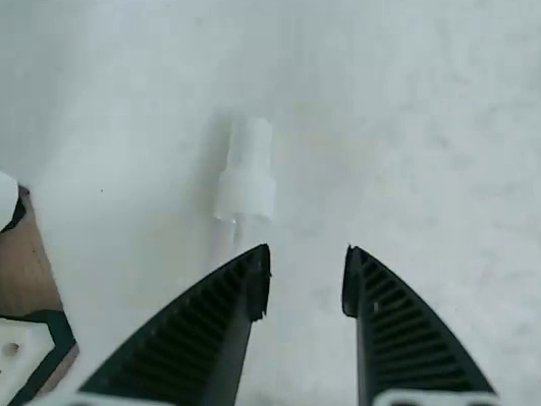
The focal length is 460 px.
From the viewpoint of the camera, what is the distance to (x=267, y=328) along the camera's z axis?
18.2 centimetres

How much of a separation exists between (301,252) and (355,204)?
32 mm

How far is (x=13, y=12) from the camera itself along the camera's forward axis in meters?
0.223

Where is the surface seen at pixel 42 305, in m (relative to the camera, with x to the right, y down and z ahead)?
(-0.090, 0.041, 0.188)

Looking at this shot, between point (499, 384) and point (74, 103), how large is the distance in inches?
8.45

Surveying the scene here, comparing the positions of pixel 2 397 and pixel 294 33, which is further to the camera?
pixel 294 33

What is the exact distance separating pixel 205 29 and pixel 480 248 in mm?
158

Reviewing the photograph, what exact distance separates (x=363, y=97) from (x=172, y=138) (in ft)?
0.287

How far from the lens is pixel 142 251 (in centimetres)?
19.1

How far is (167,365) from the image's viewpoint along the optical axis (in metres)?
0.091

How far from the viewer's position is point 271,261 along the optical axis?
0.621ft

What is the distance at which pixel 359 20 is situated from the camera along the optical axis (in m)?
0.220

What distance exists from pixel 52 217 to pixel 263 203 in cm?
8.7

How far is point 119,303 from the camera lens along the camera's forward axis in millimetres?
188

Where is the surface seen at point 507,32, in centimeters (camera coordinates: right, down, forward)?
(11.6, -8.4, 22.0)

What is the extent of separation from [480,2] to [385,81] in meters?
0.068

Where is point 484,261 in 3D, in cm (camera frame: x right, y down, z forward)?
(9.1, 2.5, 18.9)

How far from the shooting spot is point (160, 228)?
19.3 cm

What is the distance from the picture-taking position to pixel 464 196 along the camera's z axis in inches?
7.75
